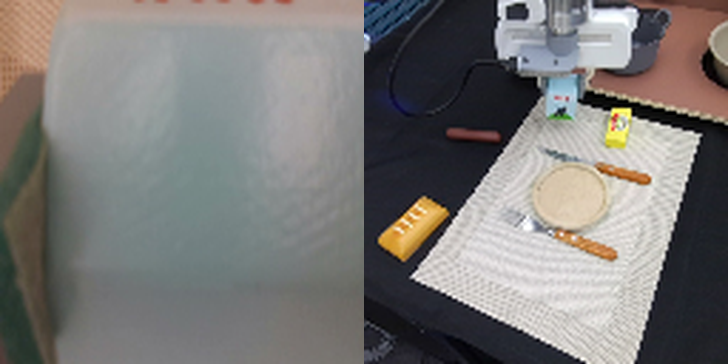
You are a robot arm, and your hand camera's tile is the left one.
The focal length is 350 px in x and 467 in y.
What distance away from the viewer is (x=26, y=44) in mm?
120

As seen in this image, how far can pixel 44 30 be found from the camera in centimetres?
11.8

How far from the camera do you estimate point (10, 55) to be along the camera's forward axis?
121 mm
